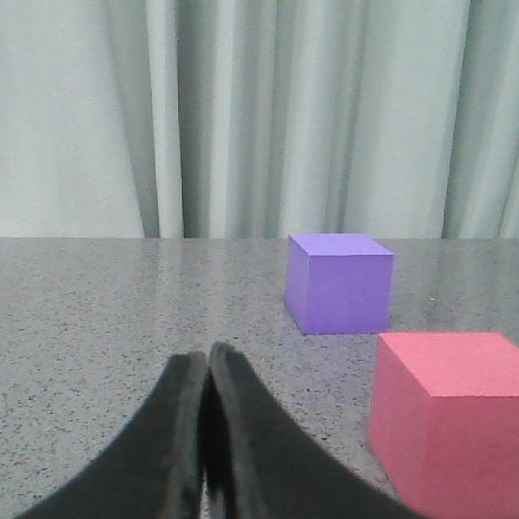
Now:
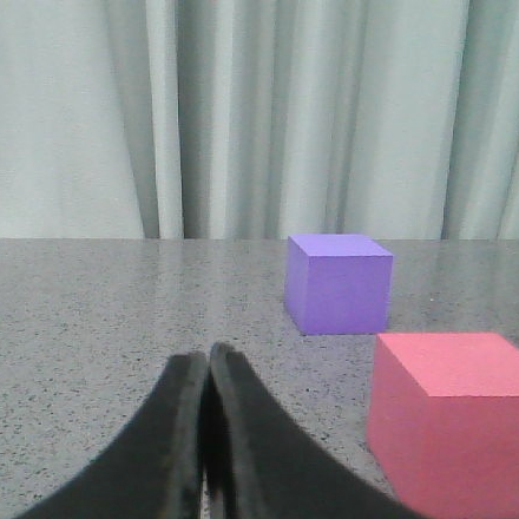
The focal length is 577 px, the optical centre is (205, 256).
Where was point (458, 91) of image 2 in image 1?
[459, 90]
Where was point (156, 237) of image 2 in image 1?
[156, 236]
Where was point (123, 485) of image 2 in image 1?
on the gripper
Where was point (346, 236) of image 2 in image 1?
[346, 235]
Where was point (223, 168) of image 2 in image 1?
[223, 167]
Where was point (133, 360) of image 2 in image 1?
[133, 359]
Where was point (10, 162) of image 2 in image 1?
[9, 161]
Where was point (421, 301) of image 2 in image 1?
[422, 300]
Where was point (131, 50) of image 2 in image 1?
[131, 48]
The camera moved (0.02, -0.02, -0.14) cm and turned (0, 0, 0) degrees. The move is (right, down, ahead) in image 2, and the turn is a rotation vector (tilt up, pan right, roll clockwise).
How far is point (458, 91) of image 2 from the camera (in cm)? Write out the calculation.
Same point in image 1: (459, 90)
Lens distortion: small
Corrected for the turn = (459, 90) rotated by (0, 0, 0) degrees = (459, 90)
Parallax in x = 459 - 458 = 1 px, too small to triangulate
Estimated depth ≈ 65.0 cm
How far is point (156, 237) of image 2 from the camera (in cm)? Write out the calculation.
Same point in image 1: (156, 236)
Lens distortion: small
Corrected for the turn = (156, 236) rotated by (0, 0, 0) degrees = (156, 236)
Parallax in y = 236 - 237 = -1 px, too small to triangulate
Estimated depth ≈ 68.6 cm
